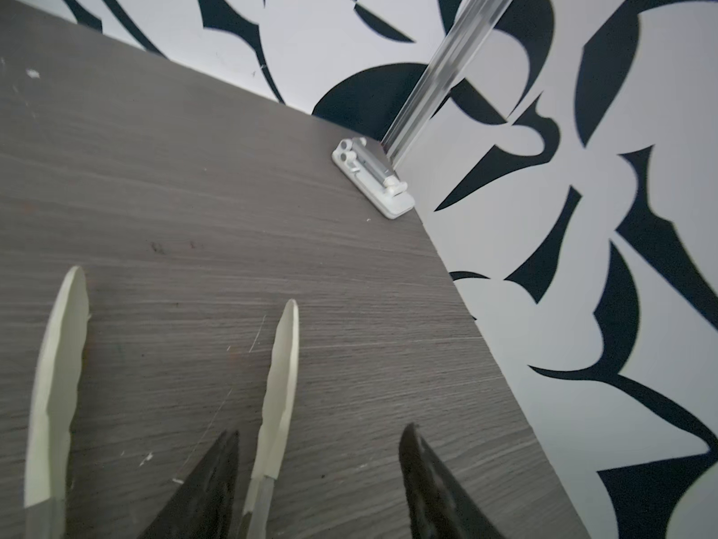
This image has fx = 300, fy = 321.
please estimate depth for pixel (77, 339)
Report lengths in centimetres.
12.6 cm
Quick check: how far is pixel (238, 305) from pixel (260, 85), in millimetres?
341 mm
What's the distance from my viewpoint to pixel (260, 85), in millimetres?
405 mm
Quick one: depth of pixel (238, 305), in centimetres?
19.2 cm
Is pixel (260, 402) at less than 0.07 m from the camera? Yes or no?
no
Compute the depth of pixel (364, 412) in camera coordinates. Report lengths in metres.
0.199 m
